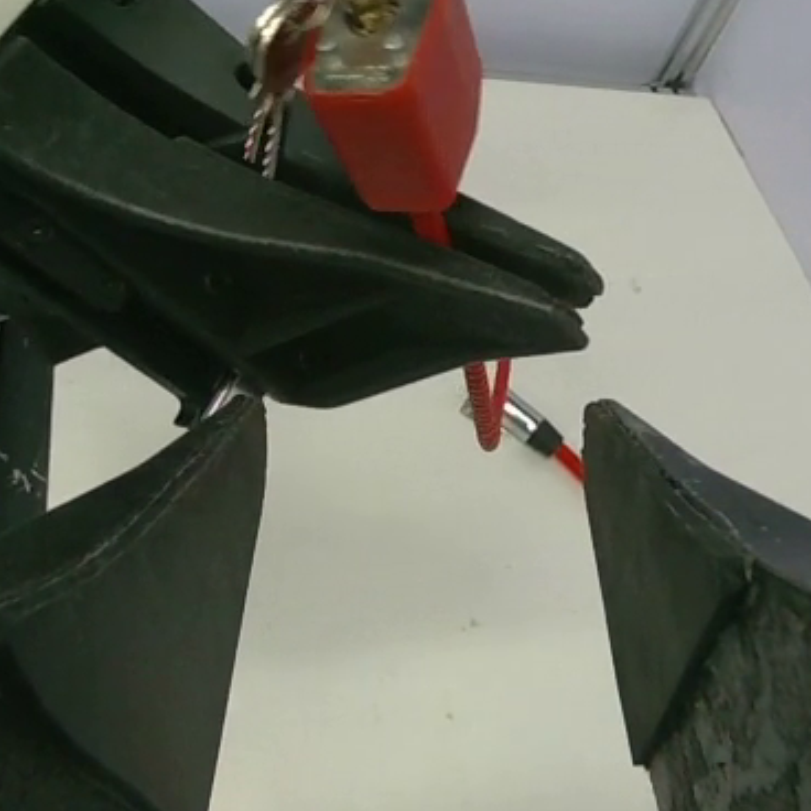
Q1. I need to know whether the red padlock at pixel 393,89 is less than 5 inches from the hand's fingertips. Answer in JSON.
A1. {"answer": true}

